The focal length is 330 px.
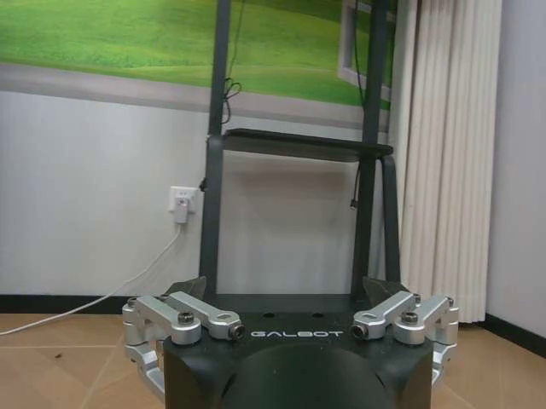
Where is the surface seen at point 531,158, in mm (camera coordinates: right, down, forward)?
(849, -157, 1069)

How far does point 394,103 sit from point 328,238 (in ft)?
1.745

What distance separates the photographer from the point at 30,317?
3.302 feet

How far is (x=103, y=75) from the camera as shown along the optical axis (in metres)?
1.059

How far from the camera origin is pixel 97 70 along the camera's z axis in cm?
105.5

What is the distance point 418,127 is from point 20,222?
131.8 centimetres

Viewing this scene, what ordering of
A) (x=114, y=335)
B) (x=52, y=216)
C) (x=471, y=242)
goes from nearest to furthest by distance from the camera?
(x=114, y=335) → (x=52, y=216) → (x=471, y=242)

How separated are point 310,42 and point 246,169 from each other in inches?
20.13

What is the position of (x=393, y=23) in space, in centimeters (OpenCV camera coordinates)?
(46.1, -68.2, 122.5)

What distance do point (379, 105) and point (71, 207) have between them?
3.469 ft

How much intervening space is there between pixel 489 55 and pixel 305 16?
0.654 m

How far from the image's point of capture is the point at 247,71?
1144 mm

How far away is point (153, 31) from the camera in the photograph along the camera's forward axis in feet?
3.552

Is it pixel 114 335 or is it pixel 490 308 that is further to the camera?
pixel 490 308

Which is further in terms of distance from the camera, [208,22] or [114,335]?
[208,22]

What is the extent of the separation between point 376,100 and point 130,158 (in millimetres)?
836

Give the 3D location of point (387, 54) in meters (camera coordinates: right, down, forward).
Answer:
(0.440, -0.569, 1.230)

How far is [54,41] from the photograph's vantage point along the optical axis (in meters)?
1.029

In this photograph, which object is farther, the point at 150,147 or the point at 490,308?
the point at 490,308

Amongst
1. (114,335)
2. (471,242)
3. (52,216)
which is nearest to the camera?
(114,335)

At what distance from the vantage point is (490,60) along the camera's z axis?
115.3cm

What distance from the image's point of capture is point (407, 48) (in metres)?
1.107

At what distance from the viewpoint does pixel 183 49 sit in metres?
1.103
